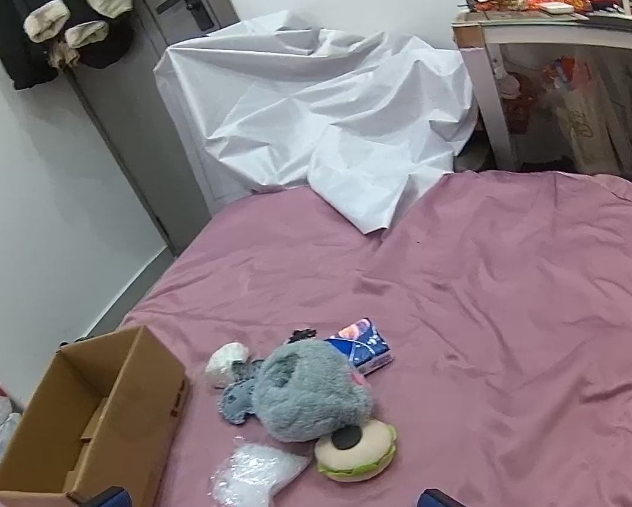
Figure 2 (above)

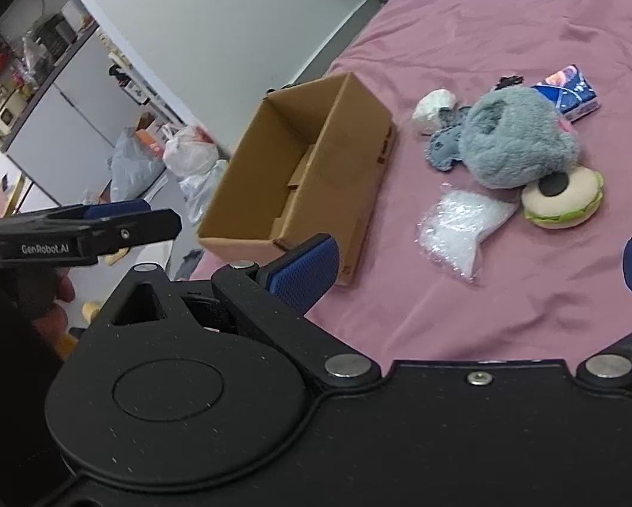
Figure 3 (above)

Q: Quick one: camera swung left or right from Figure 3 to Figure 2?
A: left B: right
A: B: right
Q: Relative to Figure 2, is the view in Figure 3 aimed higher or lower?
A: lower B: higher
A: A: lower
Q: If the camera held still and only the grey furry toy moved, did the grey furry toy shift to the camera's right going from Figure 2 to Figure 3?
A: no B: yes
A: B: yes
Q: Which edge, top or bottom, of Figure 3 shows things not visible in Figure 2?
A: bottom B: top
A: A: bottom
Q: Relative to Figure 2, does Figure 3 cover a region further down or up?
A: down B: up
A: A: down
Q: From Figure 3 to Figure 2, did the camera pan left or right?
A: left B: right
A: B: right
